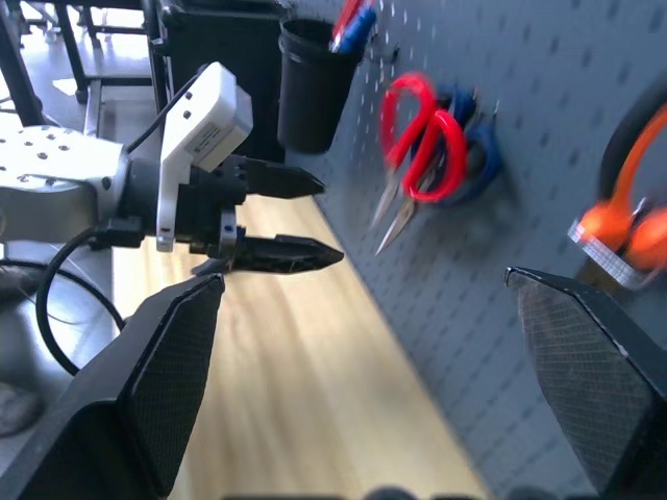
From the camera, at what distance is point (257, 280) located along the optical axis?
48.6cm

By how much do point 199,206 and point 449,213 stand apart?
0.627 ft

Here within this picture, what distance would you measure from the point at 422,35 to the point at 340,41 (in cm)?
8.0

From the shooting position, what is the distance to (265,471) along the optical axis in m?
0.332

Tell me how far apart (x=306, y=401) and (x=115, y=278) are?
0.824ft

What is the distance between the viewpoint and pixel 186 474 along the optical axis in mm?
322

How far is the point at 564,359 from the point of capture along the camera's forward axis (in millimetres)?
83

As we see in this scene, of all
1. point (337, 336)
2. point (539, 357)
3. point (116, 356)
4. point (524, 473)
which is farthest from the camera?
point (337, 336)

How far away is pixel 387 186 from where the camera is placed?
0.409 meters

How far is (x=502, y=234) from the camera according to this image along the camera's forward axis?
277mm

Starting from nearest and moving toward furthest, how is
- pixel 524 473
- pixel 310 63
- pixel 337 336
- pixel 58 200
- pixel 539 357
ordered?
pixel 539 357
pixel 58 200
pixel 524 473
pixel 310 63
pixel 337 336

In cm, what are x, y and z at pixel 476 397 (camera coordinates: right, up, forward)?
(12.1, -12.1, 33.4)

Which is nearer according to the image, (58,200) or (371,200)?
(58,200)

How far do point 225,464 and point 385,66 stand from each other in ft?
1.226

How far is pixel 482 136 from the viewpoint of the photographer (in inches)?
10.68

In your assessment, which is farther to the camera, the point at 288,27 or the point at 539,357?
the point at 288,27

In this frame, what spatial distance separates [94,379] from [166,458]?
0.020 metres

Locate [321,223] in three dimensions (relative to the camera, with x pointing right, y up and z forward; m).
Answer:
(-0.009, 0.037, 0.581)

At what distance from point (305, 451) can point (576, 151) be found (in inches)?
11.85

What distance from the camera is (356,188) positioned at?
47.5 centimetres

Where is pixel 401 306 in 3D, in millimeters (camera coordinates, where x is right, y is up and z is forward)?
(75, -58, 422)

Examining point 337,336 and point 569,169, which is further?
point 337,336

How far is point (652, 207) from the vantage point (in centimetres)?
18.4
